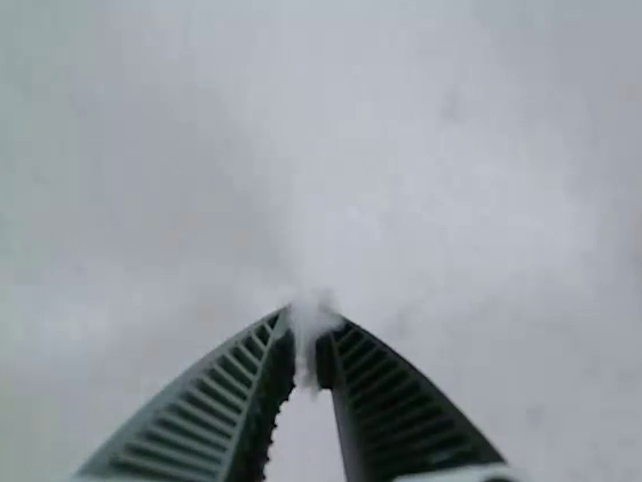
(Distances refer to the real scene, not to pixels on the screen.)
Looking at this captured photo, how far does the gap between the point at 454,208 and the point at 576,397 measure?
6.3 centimetres

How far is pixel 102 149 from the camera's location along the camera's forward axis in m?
0.125

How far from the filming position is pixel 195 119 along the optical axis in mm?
125

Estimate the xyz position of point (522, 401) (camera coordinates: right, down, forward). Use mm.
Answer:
(54, 43, 144)

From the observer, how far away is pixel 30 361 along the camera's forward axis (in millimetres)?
135

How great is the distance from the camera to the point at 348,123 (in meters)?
0.127

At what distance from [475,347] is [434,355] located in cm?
1.1

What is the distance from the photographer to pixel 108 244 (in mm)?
130

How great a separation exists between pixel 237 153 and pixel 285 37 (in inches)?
1.18

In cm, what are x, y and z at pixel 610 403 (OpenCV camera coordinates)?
(7.9, 4.4, 14.5)

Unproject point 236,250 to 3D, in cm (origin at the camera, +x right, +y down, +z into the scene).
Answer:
(-2.1, 0.2, 13.1)

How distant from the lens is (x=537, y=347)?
14.1cm

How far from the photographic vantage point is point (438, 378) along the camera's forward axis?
141 mm

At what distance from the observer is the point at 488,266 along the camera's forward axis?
0.135 m

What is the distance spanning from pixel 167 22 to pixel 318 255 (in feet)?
0.218

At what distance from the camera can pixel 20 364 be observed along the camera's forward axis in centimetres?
13.5

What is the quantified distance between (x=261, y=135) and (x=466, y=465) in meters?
0.083

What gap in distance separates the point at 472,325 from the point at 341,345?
40 millimetres
